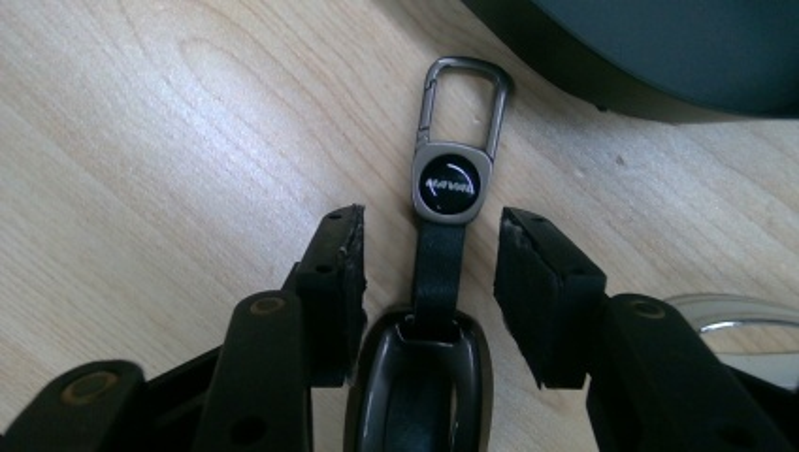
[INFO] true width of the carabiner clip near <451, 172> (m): 0.022
